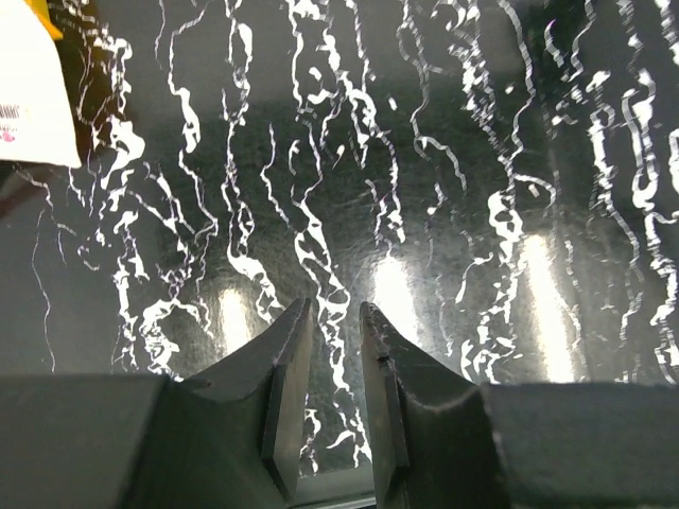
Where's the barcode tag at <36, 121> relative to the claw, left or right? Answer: left
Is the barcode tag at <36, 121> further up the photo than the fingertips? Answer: yes
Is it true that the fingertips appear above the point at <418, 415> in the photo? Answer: yes
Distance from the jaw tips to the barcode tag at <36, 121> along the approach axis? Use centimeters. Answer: 18.1
